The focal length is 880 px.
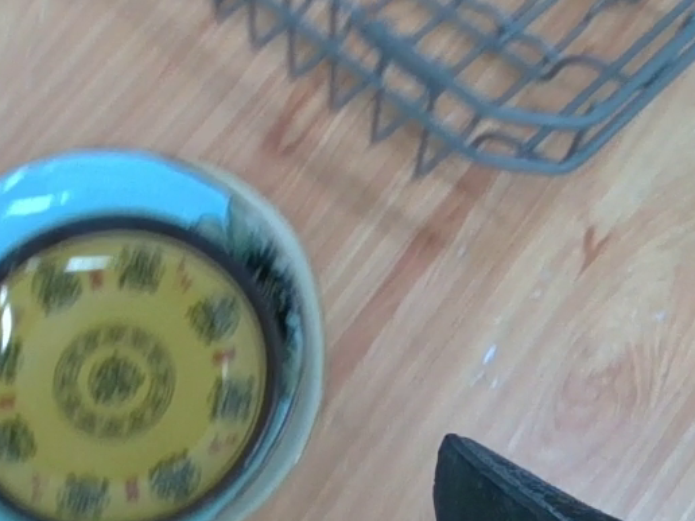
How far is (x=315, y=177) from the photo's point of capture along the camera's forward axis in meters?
0.458

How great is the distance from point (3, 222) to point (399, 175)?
0.650 feet

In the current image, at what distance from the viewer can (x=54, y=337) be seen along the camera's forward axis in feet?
1.272

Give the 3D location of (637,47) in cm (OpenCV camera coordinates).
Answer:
(13.0, -9.6, 44.4)

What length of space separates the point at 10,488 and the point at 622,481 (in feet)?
0.873

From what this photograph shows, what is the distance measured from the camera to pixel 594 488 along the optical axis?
0.396 metres

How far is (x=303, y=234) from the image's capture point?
0.444 meters

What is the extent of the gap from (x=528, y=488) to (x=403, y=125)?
366 millimetres

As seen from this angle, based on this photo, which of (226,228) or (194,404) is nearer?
(194,404)

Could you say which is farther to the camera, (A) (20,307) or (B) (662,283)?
(B) (662,283)

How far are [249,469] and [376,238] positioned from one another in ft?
0.460

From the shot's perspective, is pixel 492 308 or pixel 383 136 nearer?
pixel 492 308

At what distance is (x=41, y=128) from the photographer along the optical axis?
1.532 feet

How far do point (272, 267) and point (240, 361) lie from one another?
4.6cm

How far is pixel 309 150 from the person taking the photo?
1.524 feet

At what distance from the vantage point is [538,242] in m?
0.446

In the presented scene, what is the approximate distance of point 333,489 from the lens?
391mm

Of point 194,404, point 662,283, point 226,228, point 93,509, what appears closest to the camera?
point 93,509

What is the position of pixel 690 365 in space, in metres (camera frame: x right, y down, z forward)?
(0.151, 0.049, 0.422)

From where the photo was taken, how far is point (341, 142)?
467 millimetres

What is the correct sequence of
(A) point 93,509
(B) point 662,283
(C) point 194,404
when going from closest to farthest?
(A) point 93,509
(C) point 194,404
(B) point 662,283

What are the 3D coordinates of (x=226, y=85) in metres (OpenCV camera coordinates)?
(-0.067, -0.094, 0.481)

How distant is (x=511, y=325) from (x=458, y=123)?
0.112 m
